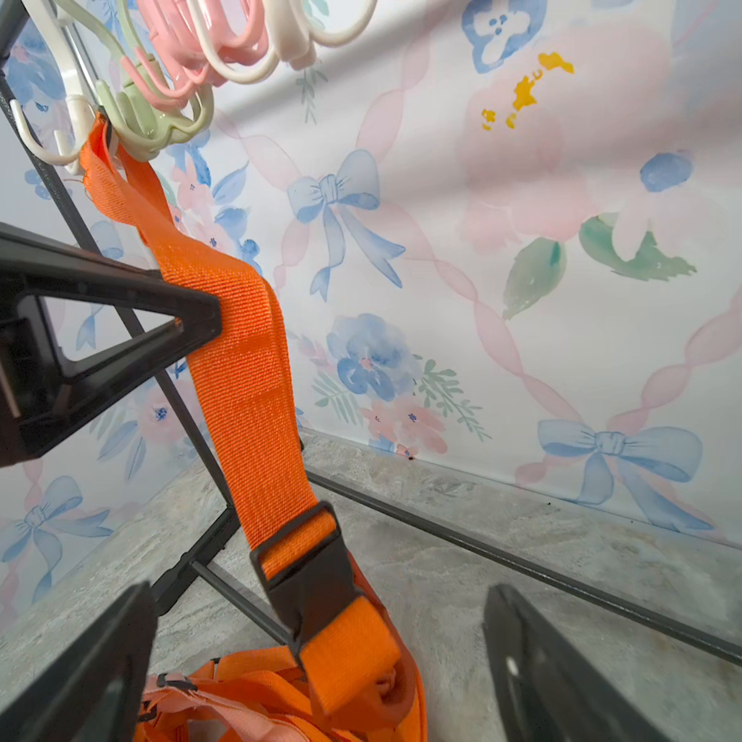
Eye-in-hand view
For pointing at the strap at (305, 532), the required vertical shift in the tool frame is down.
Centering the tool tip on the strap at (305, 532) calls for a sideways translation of 0.012 meters left.
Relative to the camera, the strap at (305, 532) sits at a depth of 0.208 meters.
